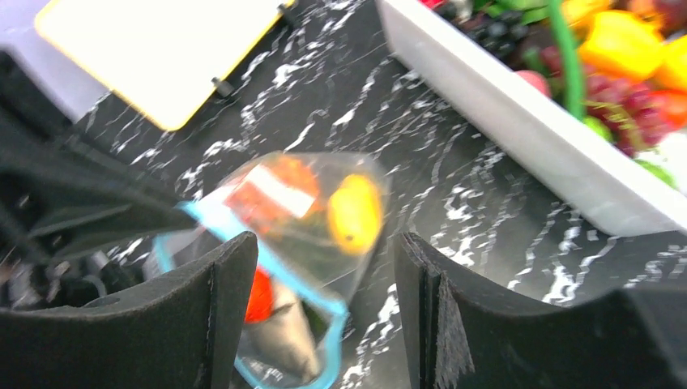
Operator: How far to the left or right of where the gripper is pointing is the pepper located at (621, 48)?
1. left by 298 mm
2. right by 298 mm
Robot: 2.
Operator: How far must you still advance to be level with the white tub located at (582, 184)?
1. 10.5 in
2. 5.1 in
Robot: 2.
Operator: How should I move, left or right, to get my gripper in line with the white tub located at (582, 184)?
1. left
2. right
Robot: 2.
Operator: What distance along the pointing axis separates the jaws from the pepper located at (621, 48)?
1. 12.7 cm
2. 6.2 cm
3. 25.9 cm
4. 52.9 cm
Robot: 3.
